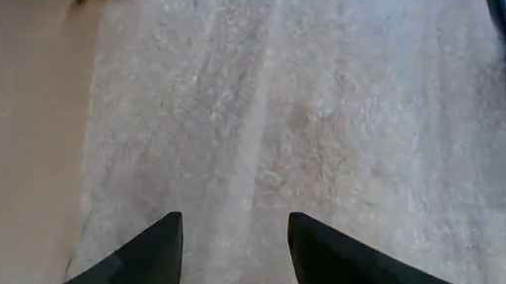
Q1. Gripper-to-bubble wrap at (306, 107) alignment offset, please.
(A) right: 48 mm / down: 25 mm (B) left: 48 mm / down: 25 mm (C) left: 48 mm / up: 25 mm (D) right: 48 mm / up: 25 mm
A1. (D) right: 48 mm / up: 25 mm

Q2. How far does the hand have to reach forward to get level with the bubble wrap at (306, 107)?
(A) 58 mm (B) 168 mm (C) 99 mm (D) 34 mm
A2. (C) 99 mm

